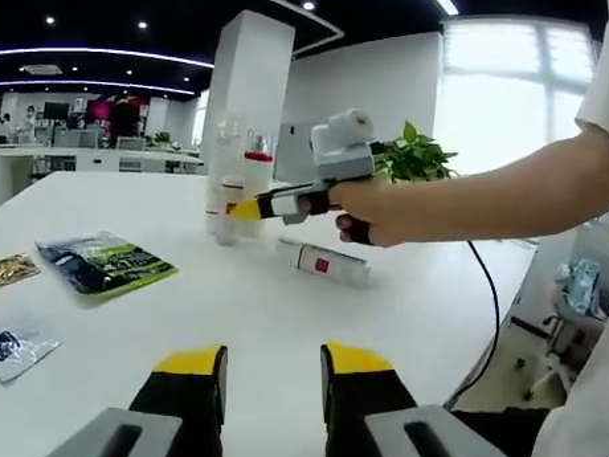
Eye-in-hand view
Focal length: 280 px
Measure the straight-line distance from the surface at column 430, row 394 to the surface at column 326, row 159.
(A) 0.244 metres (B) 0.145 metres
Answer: A
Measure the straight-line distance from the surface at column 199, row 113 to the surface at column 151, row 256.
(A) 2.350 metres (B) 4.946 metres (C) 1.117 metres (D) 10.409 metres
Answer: B
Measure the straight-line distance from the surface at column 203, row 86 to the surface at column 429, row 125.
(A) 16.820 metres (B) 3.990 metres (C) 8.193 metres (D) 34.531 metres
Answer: B
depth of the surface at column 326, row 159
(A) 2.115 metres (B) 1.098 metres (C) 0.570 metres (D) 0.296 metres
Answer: D
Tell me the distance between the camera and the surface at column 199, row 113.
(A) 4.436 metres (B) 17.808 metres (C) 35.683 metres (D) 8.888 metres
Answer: A
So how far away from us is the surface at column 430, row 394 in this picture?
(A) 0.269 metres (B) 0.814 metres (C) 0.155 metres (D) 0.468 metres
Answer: C
